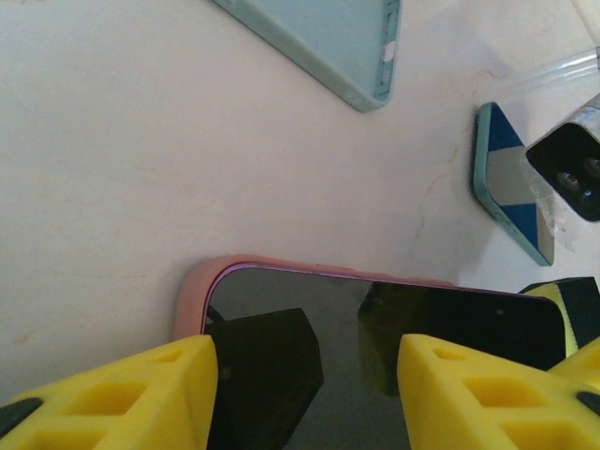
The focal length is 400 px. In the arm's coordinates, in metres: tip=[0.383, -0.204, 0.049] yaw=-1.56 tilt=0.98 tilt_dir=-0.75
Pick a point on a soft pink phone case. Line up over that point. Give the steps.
Soft pink phone case: at (202, 279)
Spot straight below the gripper: (264, 348)
Offset right in the image ≈ -0.015 m
Offset up in the image ≈ 0.018 m
Image right, in the arm's axes = (cos(yaw), sin(yaw)) = (cos(-1.56), sin(-1.56)) = (0.011, -1.000)
Image up, in the arm's axes = (-sin(yaw), cos(yaw)) = (1.000, 0.011)
Move = offset right × image right + offset up × image up = -0.015 × (0.011, -1.000) + 0.018 × (1.000, 0.011) = (0.018, 0.015) m
Target = tip + move = (0.383, -0.204) + (0.018, 0.015) = (0.401, -0.189) m
Length of the move = √(0.018² + 0.015²) = 0.023 m
Lined up to begin with (within 0.02 m)? 0.023 ≥ 0.02, so no
